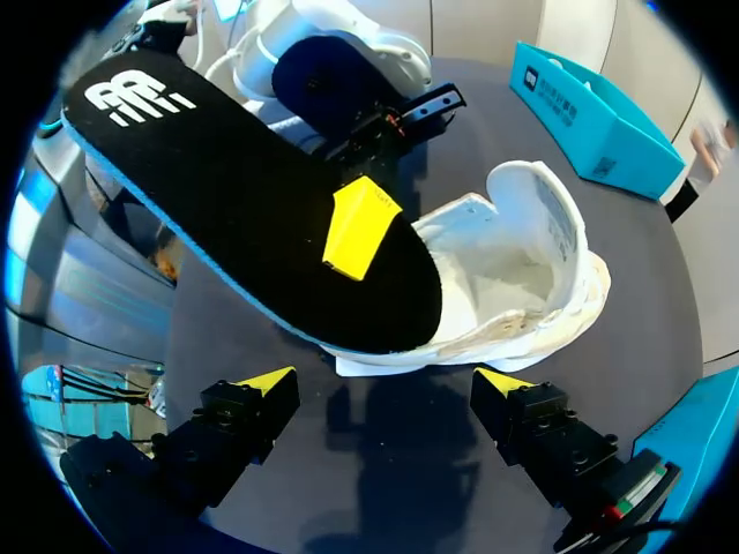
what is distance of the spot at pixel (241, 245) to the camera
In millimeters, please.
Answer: Roughly 67 mm
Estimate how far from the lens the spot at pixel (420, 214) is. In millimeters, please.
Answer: Roughly 268 mm
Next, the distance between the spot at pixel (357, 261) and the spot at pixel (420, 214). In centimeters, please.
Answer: Roughly 18.9 cm
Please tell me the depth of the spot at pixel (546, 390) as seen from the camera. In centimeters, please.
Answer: Roughly 6.6 cm
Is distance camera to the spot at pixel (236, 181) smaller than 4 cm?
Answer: No
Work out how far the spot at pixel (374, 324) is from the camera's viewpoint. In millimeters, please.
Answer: Roughly 107 mm
